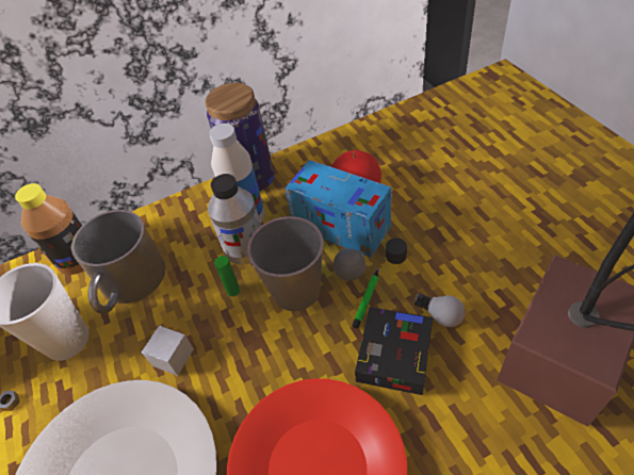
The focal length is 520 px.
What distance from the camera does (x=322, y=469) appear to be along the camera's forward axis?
1.649 feet

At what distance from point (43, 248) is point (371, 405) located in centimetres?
45.0

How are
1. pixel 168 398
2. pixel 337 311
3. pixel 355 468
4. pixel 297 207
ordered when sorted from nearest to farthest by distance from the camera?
1. pixel 355 468
2. pixel 168 398
3. pixel 337 311
4. pixel 297 207

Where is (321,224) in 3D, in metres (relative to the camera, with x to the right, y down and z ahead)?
(0.006, -0.017, 0.666)

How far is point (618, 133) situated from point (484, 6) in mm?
1716

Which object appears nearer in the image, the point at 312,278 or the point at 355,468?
the point at 355,468

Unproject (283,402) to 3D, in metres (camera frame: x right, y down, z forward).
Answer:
(-0.034, 0.170, 0.537)

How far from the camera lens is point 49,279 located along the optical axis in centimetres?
58.5

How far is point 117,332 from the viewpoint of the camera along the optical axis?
0.630 metres

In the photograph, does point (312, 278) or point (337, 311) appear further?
point (337, 311)

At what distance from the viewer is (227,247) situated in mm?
654

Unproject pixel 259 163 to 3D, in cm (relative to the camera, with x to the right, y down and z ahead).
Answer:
(-8.0, -10.3, 71.6)

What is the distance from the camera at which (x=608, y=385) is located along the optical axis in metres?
0.444

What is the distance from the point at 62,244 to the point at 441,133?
55.9 centimetres

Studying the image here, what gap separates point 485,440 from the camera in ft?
1.667

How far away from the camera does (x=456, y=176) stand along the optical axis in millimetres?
737

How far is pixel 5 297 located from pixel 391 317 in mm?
429

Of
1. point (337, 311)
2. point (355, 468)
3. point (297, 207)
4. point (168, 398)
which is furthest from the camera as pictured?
point (297, 207)

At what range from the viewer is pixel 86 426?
54.6 cm

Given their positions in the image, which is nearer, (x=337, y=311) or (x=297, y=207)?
(x=337, y=311)

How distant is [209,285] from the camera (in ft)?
2.165

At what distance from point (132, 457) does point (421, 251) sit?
40.3 cm

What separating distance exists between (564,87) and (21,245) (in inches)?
40.43
